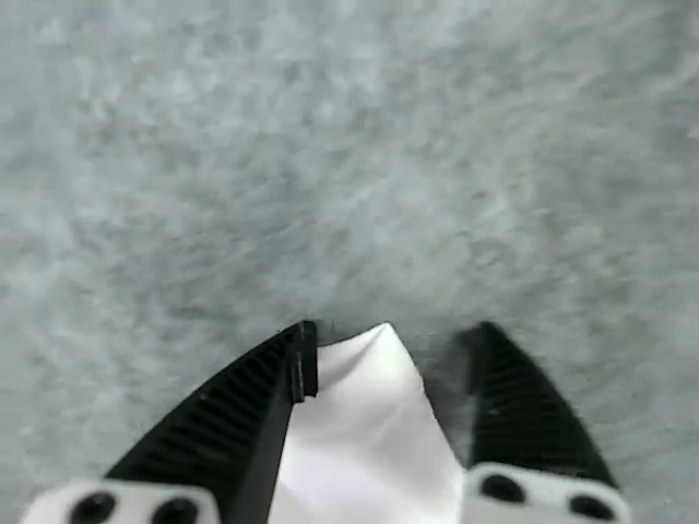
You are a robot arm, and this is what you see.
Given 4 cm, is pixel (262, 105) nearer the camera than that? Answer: no
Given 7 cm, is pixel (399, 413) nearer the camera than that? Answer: no
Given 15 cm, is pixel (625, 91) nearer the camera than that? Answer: yes
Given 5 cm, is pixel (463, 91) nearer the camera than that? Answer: no
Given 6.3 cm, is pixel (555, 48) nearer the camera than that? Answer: no
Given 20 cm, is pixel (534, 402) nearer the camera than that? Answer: yes
